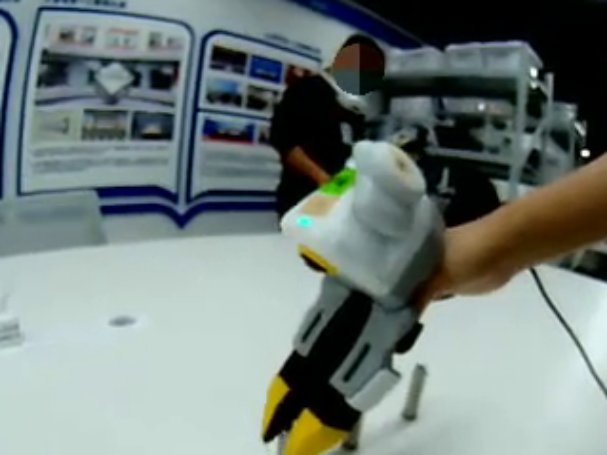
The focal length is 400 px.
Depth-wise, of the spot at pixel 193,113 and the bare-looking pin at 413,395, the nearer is the bare-looking pin at 413,395.
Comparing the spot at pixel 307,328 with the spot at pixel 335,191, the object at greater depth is the spot at pixel 307,328.
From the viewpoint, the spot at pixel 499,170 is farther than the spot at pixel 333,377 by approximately 2.159 m.
